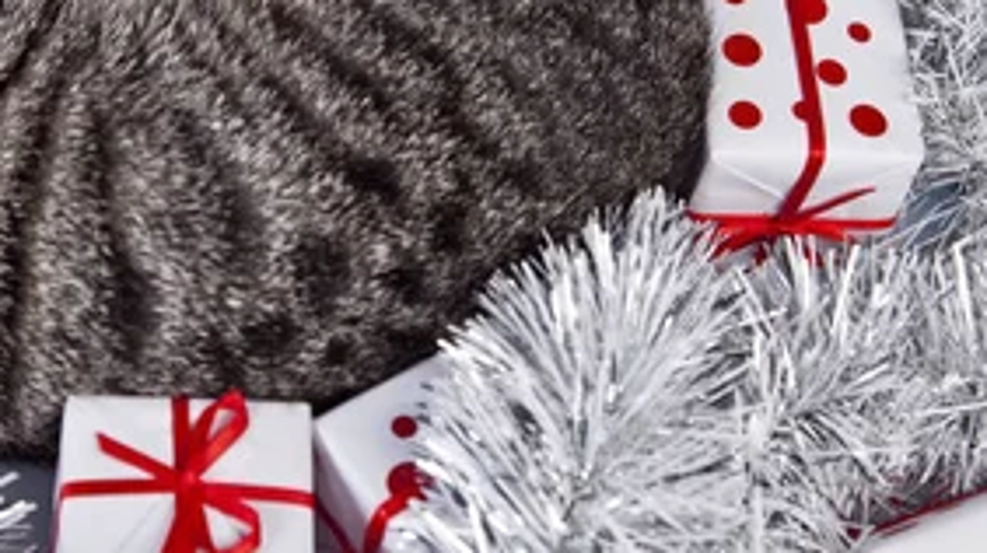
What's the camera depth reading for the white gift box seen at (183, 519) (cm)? 69.9 centimetres
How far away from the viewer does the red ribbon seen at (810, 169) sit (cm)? 77.8 centimetres
